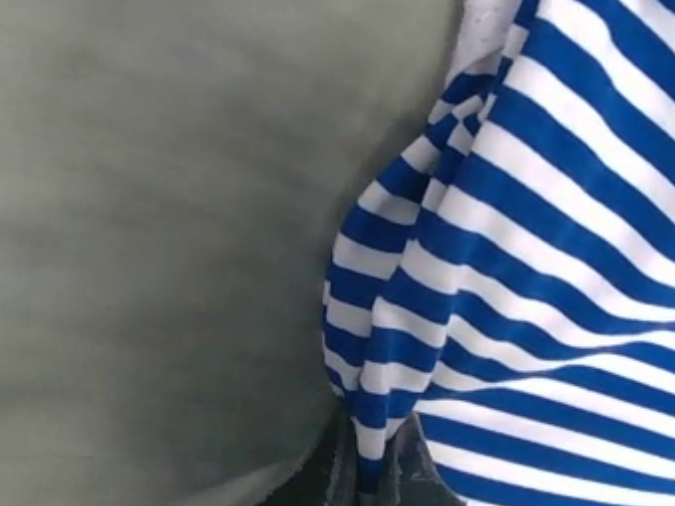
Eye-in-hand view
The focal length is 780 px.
What depth would a depth sensor at the camera report for the surface at [271, 100]? [inches] Tell me briefly. Answer: Roughly 4.5 inches.
Quick one: depth of the surface at [431, 154]? [inches] Tell me briefly. Answer: Approximately 5.0 inches.
Depth to the surface at [381, 250], please. [inches] Tell me briefly. Answer: Estimated at 5.0 inches.
Estimate depth: the surface at [512, 473]. [inches] Answer in a sentence. Answer: The camera is 6.4 inches from the surface at [512, 473].
Looking at this photo, what's the depth of the surface at [14, 130]? [inches] Tell me briefly. Answer: Close to 4.0 inches.
Does the surface at [437, 425] appear closer to the camera than the surface at [146, 188] in this picture? Answer: no
